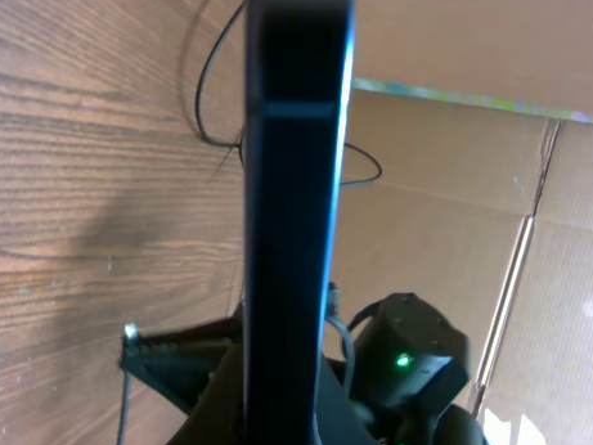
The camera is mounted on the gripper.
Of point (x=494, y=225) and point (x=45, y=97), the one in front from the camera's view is point (x=45, y=97).
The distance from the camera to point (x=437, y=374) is 0.28 m.
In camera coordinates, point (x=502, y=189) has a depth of 0.94 m.
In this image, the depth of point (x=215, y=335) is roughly 0.30 m.
